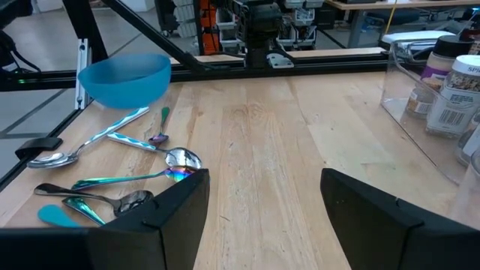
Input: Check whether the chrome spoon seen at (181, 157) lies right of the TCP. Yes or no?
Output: No
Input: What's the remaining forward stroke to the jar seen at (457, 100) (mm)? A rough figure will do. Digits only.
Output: 219
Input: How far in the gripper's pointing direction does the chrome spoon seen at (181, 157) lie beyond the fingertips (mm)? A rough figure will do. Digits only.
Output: 201
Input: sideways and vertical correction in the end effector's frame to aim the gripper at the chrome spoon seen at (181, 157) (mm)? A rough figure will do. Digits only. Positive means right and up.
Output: -92, -87
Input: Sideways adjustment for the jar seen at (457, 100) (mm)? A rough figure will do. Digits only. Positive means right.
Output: 277
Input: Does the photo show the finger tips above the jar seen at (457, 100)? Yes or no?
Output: No
